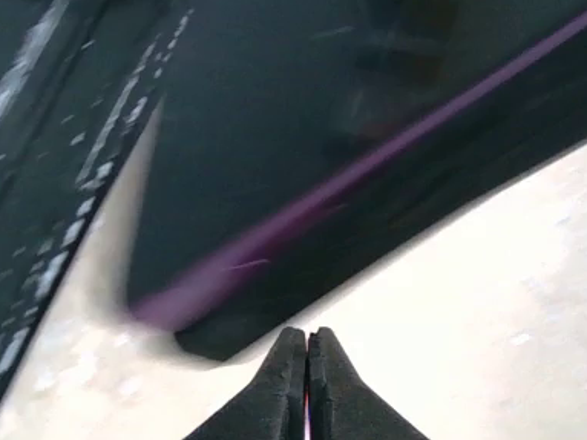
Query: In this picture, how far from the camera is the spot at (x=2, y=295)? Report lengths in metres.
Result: roughly 0.332 m
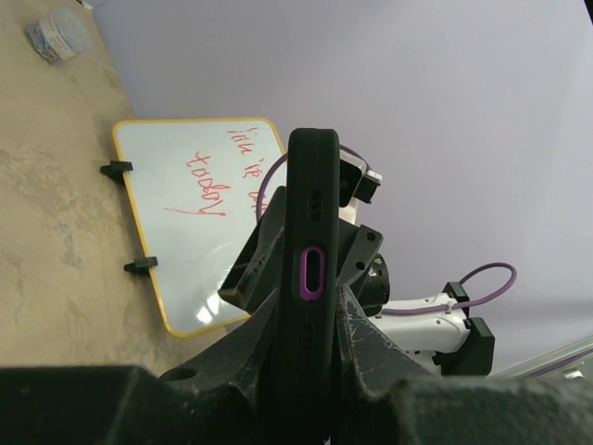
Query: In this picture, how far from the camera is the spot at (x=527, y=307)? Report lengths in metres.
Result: roughly 0.796 m
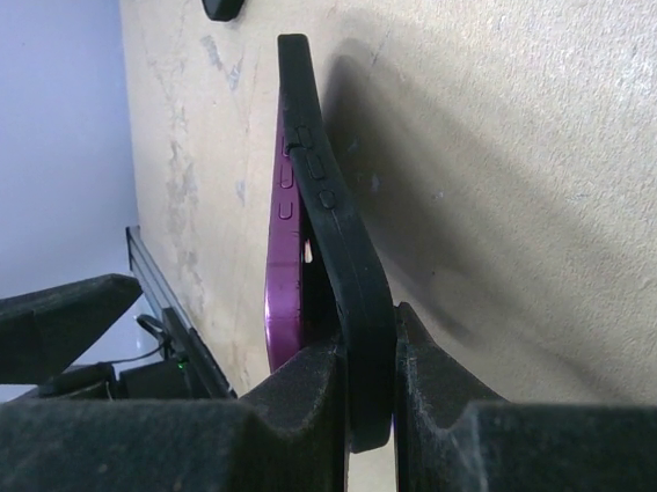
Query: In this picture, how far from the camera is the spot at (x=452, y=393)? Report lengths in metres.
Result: roughly 0.080 m
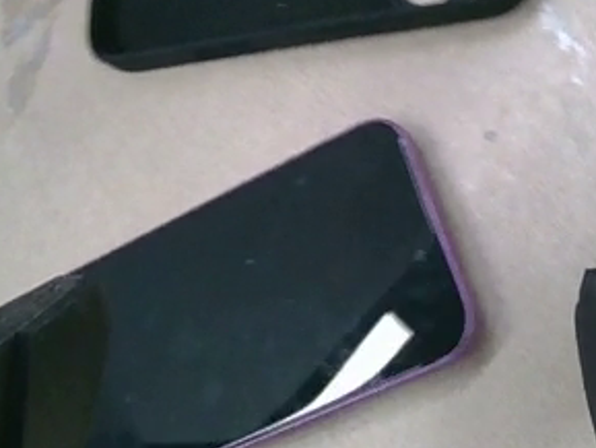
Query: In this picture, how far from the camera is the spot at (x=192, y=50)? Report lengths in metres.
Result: roughly 0.281 m
